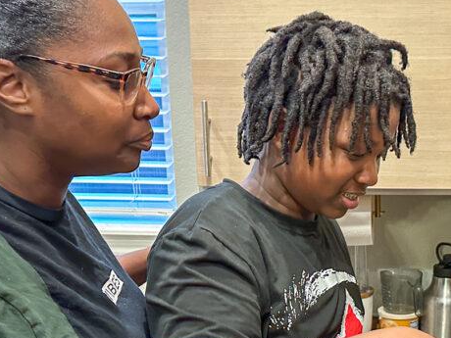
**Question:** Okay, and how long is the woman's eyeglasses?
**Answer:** 0.16m

